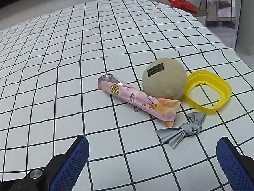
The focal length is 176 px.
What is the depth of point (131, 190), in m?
0.170
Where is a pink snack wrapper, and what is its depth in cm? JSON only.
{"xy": [138, 100], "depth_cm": 22.1}
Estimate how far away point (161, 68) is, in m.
0.235
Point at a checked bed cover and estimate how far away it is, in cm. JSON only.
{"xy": [37, 99], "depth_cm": 25.6}
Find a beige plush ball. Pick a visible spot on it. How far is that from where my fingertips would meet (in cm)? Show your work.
Where the fingertips would meet: pixel (152, 136), depth ≈ 13.1 cm
Beige plush ball: pixel (163, 77), depth ≈ 22.6 cm
Forward = object depth − fingertip depth = 22.6 − 13.1 = 9.5 cm
Right of the fingertips ≈ 1.3 cm
Down from the fingertips ≈ -5.1 cm
Total distance = √(forward² + right² + down²) = √(9.5² + 1.3² + (-5.1)²) = 10.9 cm
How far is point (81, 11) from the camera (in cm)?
52.2
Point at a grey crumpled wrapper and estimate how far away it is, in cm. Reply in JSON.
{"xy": [183, 129], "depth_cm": 20.7}
